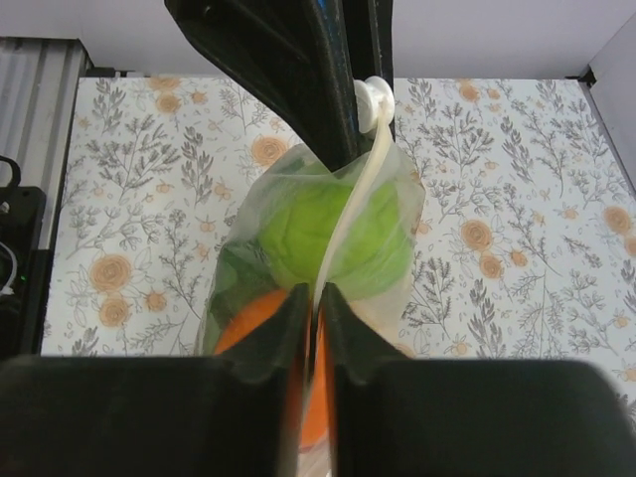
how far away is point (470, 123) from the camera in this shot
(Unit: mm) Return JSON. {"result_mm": 527}
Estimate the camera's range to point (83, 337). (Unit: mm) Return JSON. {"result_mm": 363}
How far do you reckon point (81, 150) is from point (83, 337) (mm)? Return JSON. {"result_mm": 213}
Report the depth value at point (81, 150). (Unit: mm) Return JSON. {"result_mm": 439}
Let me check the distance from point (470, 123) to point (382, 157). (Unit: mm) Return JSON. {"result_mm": 459}
